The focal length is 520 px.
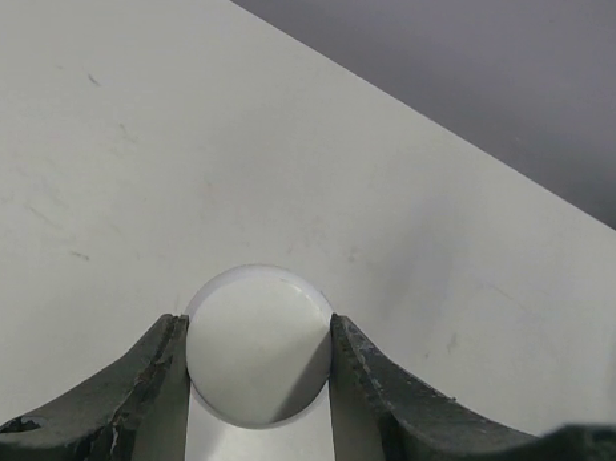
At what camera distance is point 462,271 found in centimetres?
41.1

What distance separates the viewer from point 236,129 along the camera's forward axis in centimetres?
40.7

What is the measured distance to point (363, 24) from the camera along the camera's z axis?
50.6cm

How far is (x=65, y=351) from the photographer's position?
283 mm

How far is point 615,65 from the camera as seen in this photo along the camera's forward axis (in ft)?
1.485

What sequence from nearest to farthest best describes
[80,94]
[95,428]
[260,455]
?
[95,428] → [260,455] → [80,94]

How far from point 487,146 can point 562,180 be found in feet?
0.261

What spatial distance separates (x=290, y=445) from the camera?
11.81 inches

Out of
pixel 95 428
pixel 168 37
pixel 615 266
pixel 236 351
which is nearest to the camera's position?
pixel 95 428

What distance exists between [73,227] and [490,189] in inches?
13.38

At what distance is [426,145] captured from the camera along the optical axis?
0.468 meters

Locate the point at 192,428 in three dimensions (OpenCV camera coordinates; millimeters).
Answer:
(-66, 113, 286)

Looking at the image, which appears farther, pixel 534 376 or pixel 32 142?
pixel 534 376

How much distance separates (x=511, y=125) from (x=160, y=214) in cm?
35.2

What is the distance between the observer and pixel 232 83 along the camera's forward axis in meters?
0.430

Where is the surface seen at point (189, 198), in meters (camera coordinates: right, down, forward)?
(-0.083, -0.022, 0.362)

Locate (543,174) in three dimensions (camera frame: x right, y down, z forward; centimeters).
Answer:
(23.3, -5.5, 54.2)

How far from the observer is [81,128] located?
0.362 metres

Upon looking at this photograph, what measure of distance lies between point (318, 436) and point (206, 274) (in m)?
0.123

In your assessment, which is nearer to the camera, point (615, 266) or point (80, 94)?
point (80, 94)

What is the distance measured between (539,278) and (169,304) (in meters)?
0.295

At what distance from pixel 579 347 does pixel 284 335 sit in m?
0.355

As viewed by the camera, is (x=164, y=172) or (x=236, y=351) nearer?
(x=236, y=351)
